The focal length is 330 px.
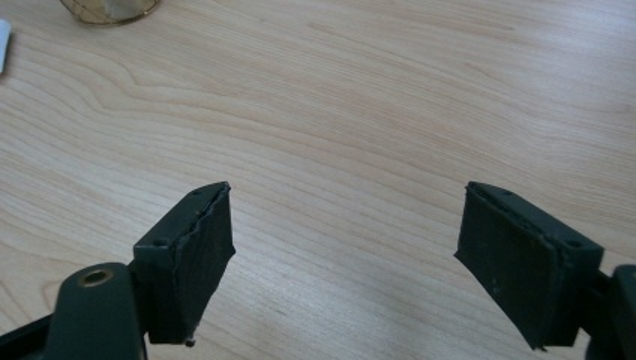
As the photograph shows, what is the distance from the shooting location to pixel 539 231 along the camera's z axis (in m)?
0.068

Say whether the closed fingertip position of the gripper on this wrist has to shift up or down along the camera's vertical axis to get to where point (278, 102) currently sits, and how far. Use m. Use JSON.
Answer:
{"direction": "up", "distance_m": 0.053}

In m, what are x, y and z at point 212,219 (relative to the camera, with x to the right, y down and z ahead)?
(-0.027, 0.010, 0.083)

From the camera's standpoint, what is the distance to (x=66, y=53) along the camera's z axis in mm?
226

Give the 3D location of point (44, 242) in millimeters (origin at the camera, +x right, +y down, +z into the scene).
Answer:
(-125, 29, 148)

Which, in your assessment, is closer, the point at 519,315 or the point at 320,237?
the point at 519,315

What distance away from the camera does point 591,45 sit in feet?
0.751

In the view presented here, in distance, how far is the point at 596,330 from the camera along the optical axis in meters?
0.061

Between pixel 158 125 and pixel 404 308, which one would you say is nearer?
pixel 404 308

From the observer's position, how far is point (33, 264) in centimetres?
14.2

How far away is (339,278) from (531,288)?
81 mm

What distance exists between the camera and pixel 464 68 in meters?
0.215

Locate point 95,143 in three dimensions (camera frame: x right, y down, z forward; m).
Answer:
(-0.124, -0.020, 0.181)

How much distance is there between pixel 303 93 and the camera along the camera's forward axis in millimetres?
202

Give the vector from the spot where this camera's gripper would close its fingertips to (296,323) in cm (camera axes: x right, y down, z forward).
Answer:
(-1.7, 5.0, 1.7)

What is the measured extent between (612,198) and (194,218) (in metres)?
0.193

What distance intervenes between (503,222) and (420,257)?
0.234 feet

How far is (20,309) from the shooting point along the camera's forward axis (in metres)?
0.132

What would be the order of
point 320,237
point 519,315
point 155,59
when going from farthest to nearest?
point 155,59, point 320,237, point 519,315

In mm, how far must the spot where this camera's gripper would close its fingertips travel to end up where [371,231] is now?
45

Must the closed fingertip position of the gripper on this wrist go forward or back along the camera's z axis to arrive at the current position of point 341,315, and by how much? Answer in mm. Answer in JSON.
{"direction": "forward", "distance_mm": 18}

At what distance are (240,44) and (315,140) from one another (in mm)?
104

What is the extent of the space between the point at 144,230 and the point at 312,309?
0.086 meters

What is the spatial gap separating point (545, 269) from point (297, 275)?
0.313ft

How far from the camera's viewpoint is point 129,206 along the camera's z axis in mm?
158

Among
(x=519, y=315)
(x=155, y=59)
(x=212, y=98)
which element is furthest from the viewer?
(x=155, y=59)

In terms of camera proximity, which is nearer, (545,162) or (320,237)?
(320,237)
